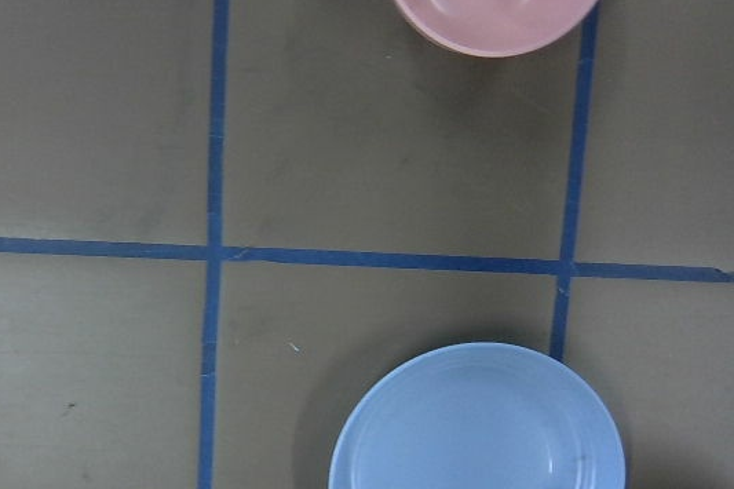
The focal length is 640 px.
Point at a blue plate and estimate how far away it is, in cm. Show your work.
Pixel: (477, 471)
Edge pixels: (329, 476), (625, 476)
Apparent span = 625 - 329 = 296 px
Physical span: about 19.9 cm
Distance from the camera = focal length * physical span / apparent span = 640 * 19.9 / 296 = 43.0 cm
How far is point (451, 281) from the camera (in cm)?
43.6
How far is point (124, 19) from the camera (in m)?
0.411
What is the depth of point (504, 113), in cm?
42.1
